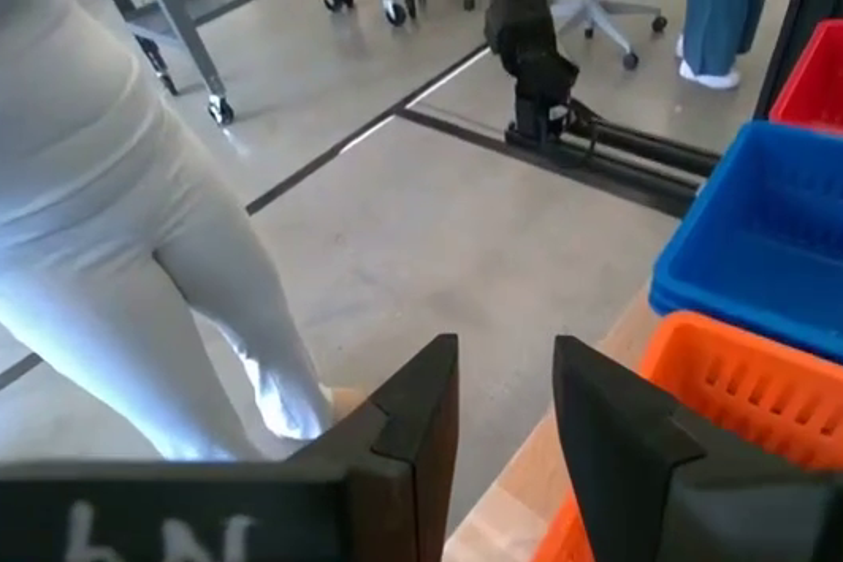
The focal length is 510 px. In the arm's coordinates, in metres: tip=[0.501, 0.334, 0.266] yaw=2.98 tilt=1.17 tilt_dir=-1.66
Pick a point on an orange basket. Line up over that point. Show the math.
Orange basket: pixel (775, 412)
Where the gripper would land: (532, 545)
Error right in the picture ~ 0.080 m
Error up in the picture ~ 0.019 m
Picture right, in the arm's axes = (cos(yaw), sin(yaw)) = (cos(2.98), sin(2.98)) = (-0.987, 0.161)
Picture up, in the arm's axes = (-sin(yaw), cos(yaw)) = (-0.161, -0.987)
Move = error right * picture right + error up * picture up = 0.080 * (-0.987, 0.161) + 0.019 * (-0.161, -0.987) = (-0.082, -0.006) m
Target = tip + move = (0.501, 0.334) + (-0.082, -0.006) = (0.419, 0.328) m
Distance to move = sqrt((-0.082)**2 + (-0.006)**2) = 0.082 m
Lined up before the move (within 0.02 m)? 0.082 >= 0.02, so no
